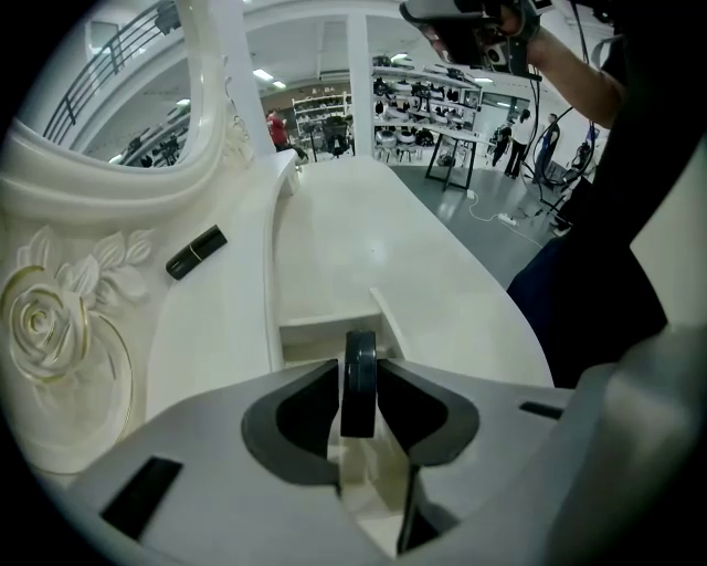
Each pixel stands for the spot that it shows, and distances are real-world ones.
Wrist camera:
[INFO] dist the spot at pixel <497, 215> to the spot at pixel <323, 270>: 262.2 cm
[INFO] camera range to the spot at pixel <329, 182>: 43.6 cm
[INFO] which nearer the spot at pixel <347, 292> vs the spot at pixel <497, 215>: the spot at pixel <347, 292>
[INFO] range the spot at pixel <347, 292> to the spot at pixel <312, 181>: 41.2 cm
[INFO] camera-nearest of the spot at pixel <359, 205> and the spot at pixel <323, 270>: the spot at pixel <323, 270>
[INFO] the spot at pixel <371, 146>/the spot at pixel <312, 181> farther from lens: the spot at pixel <371, 146>
